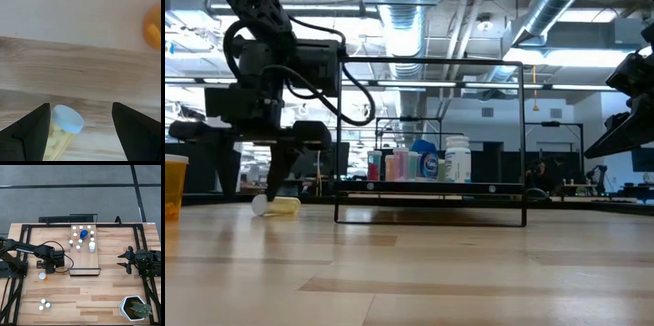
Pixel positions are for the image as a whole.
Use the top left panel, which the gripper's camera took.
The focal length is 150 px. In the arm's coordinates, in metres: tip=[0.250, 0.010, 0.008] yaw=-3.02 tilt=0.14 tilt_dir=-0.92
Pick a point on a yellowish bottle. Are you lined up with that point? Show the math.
Yellowish bottle: pixel (59, 133)
Spot straight below the gripper: (81, 101)
Error right in the picture: about -0.019 m
Error up in the picture: about -0.028 m
Picture right, in the arm's axes = (cos(yaw), sin(yaw)) = (cos(-3.02), sin(-3.02)) = (-0.993, -0.121)
Picture up, in the arm's axes = (-sin(yaw), cos(yaw)) = (0.121, -0.993)
Move = error right * picture right + error up * picture up = -0.019 * (-0.993, -0.121) + (-0.028) * (0.121, -0.993) = (0.015, 0.030) m
Goal = tip + move = (0.250, 0.010) + (0.015, 0.030) = (0.265, 0.040) m
Length of the move = sqrt(0.015^2 + 0.030^2) = 0.034 m
Lined up (within 0.02 m)? 0.034 >= 0.02, so no
